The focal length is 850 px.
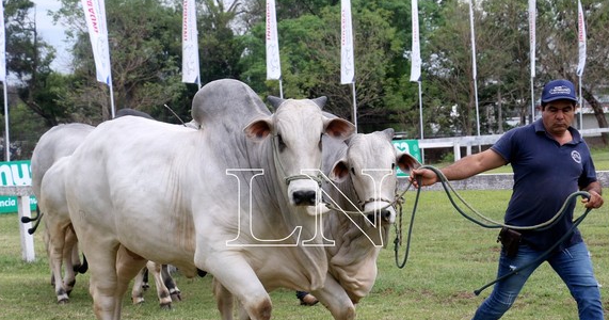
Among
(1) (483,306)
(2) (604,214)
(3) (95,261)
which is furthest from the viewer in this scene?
(2) (604,214)

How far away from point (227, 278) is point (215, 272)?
0.31ft

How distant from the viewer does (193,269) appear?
19.7 ft

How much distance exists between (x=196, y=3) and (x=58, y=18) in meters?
9.04

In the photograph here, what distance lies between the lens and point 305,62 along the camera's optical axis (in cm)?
4170

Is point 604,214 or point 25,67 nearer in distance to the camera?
point 604,214

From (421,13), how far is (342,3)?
1739 centimetres

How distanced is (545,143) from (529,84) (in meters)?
41.1

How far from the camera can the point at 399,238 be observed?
6.12 metres

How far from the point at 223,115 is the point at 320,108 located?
0.75 m

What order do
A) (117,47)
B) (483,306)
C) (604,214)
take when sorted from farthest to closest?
(117,47) > (604,214) > (483,306)

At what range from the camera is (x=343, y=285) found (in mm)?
5914

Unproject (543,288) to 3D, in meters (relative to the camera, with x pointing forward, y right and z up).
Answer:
(8.10, 2.27, -1.22)

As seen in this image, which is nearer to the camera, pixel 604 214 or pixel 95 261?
pixel 95 261

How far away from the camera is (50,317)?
8.20m

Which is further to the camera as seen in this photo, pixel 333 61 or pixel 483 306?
pixel 333 61

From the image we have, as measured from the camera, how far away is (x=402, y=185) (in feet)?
31.1

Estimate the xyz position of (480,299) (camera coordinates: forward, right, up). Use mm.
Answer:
(7971, 1648, -1303)

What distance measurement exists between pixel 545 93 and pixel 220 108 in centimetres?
216

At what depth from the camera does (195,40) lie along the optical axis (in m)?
25.9

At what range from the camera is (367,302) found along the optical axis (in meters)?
8.19

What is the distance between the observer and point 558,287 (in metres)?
8.14

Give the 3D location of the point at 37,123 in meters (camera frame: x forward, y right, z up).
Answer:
(41.17, -12.85, 1.77)
